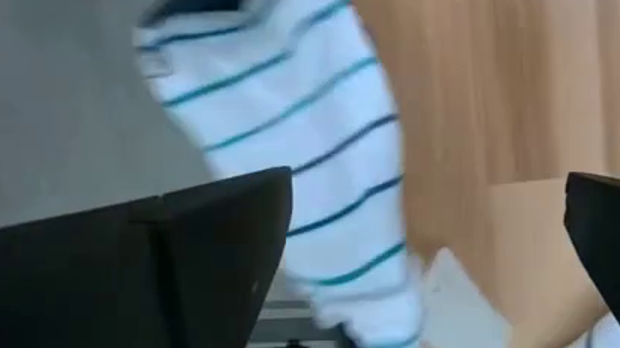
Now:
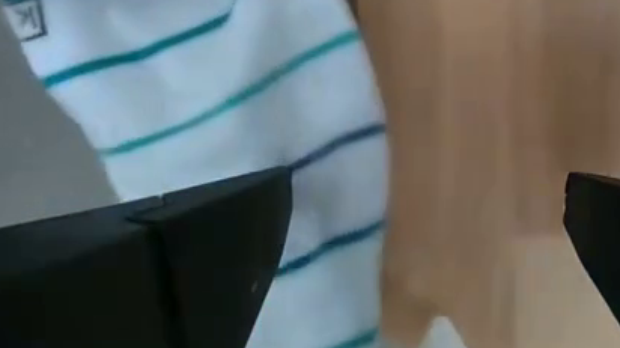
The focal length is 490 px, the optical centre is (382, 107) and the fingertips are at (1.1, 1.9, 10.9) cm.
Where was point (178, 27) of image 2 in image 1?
[257, 57]
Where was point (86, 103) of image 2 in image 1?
[197, 115]
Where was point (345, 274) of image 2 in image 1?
[381, 210]
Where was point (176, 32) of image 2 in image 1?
[253, 64]
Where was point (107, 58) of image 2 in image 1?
[210, 84]
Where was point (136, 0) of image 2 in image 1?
[226, 45]
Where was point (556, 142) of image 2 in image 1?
[508, 101]
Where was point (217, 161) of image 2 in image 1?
[289, 148]
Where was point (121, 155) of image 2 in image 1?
[221, 149]
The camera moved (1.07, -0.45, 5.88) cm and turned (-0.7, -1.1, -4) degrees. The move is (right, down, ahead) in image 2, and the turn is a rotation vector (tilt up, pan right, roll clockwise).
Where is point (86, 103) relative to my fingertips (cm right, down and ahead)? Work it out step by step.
Match in image 1: (197, 115)
Lens distortion: small
With the camera's turn undone = (197, 115) rotated by (0.7, 1.1, 4) degrees = (208, 96)
Shift in x = 208 - 86 = 122 px
Pixels from centre = 208 - 382 = -174 px
Depth = (focal length * move right - pixels from centre * move ahead) / shift = (490 * 1.07 - (-174) * 5.88) / 122 = (524.3 - (-1023.12)) / 122 = 1547.42 / 122 = 12.7 cm
Right of the camera = (x - centre x) * depth / focal length = (86 - 382) * 12.7 / 490 = -7.7 cm
Down from the camera = (y - centre y) * depth / focal length = (103 - 107) * 12.7 / 490 = -0.1 cm
From the fingertips = (right, down, depth) - fingertips = (-7.7, -0.1, 12.7) - (1.1, 1.9, 10.9) = (-8.8, -2.0, 1.8) cm
Is that point where the fingertips would close? no
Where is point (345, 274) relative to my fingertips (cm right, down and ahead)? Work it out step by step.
Match in image 1: (381, 210)
Lens distortion: small
With the camera's turn undone = (381, 210) rotated by (0.7, 1.1, 4) degrees = (383, 204)
Shift in y = 204 - 274 = -70 px
Pixels from centre = 204 - 107 = 97 px
Depth = (focal length * move down - pixels from centre * move ahead) / shift = (490 * (-0.45) - 97 * 5.88) / (-70) = (-220.5 - 570.36) / (-70) = -790.86 / (-70) = 11.3 cm
Right of the camera = (x - centre x) * depth / focal length = (345 - 382) * 11.3 / 490 = -0.9 cm
Down from the camera = (y - centre y) * depth / focal length = (274 - 107) * 11.3 / 490 = 3.9 cm
From the fingertips = (right, down, depth) - fingertips = (-0.9, 3.9, 11.3) - (1.1, 1.9, 10.9) = (-2.0, 2.0, 0.4) cm
Is that point where the fingertips would close? no
